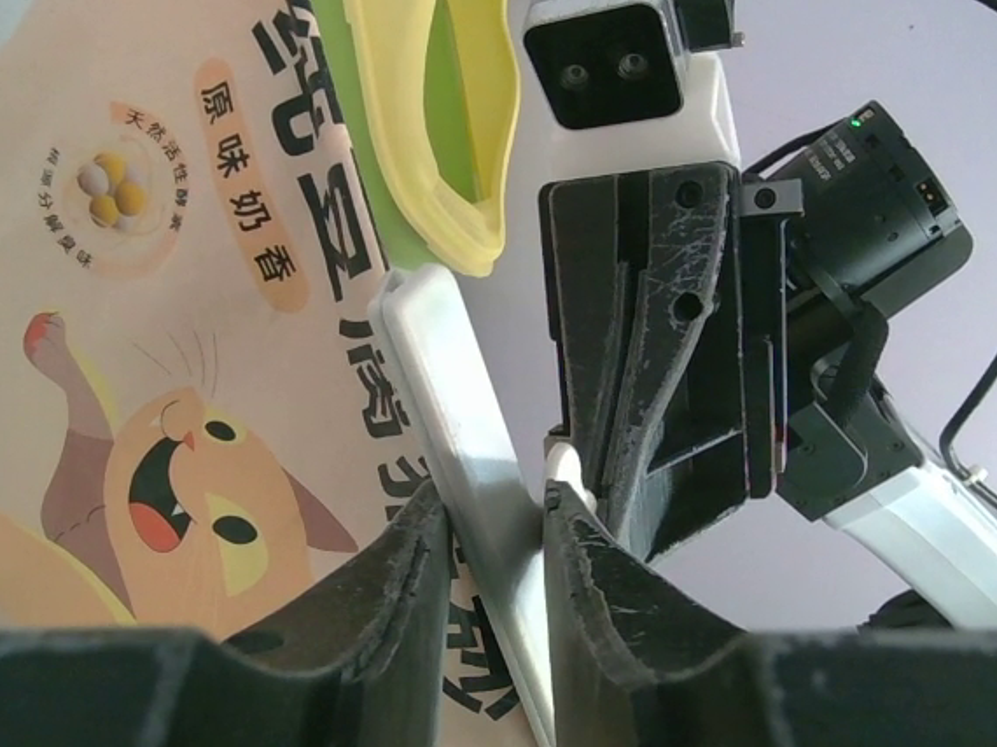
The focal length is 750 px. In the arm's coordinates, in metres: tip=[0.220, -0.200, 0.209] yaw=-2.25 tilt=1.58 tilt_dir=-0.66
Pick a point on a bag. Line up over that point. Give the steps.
Bag: at (84, 284)
Where the gripper would land: (302, 529)
Gap right in the picture ≈ -0.045 m
Gap up in the picture ≈ 0.041 m
Picture right, in the arm's axes = (cos(yaw), sin(yaw)) = (cos(-2.25), sin(-2.25)) = (-0.628, -0.778)
Picture up, in the arm's axes = (-sin(yaw), cos(yaw)) = (0.778, -0.628)
Move = gap right × picture right + gap up × picture up = -0.045 × (-0.628, -0.778) + 0.041 × (0.778, -0.628) = (0.060, 0.009) m
Goal = tip + move = (0.220, -0.200) + (0.060, 0.009) = (0.280, -0.191) m
Length of the move = √(0.060² + 0.009²) = 0.061 m
Lined up to begin with (within 0.02 m)? 0.061 ≥ 0.02, so no
